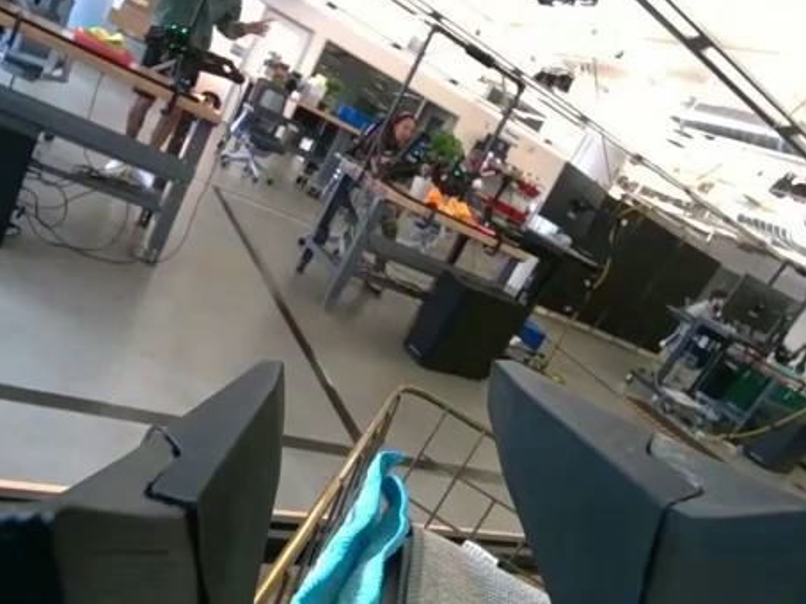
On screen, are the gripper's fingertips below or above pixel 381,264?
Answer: below
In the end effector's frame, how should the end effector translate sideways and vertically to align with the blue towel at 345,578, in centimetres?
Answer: 1.0 to the left, 11.7 down
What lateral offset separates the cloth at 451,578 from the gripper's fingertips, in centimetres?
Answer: 3.8 to the right
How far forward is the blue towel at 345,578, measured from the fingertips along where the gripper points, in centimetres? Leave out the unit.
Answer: 6.6
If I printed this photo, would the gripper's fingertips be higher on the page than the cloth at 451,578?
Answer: yes
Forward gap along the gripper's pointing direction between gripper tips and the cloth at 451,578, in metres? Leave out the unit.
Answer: 0.101
